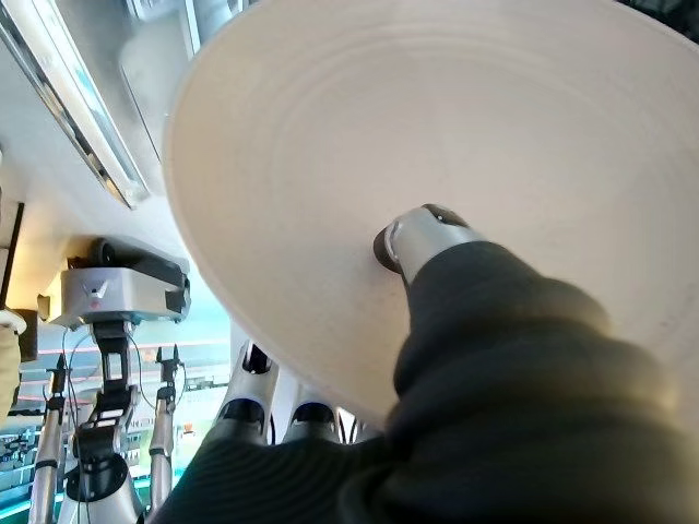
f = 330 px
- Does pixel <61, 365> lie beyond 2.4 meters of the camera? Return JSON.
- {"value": false}
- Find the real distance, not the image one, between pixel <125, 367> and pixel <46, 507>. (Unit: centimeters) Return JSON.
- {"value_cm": 54.7}
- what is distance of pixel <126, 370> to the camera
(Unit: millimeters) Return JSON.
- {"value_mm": 1562}
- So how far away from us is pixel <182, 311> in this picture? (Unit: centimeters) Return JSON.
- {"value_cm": 176.8}
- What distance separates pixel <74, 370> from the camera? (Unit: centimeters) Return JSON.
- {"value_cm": 152.2}
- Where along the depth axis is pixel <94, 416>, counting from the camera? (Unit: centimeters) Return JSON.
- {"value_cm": 142.9}
